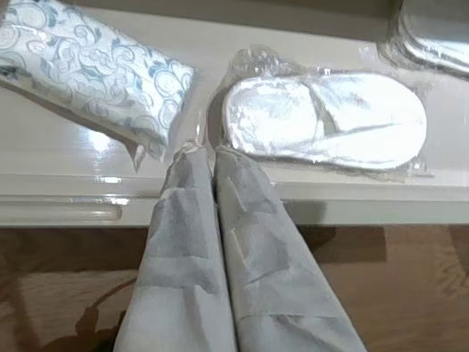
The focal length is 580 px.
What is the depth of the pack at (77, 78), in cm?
55.7
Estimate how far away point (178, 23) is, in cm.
63.7
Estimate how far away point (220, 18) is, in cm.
65.5
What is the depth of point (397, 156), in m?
0.698
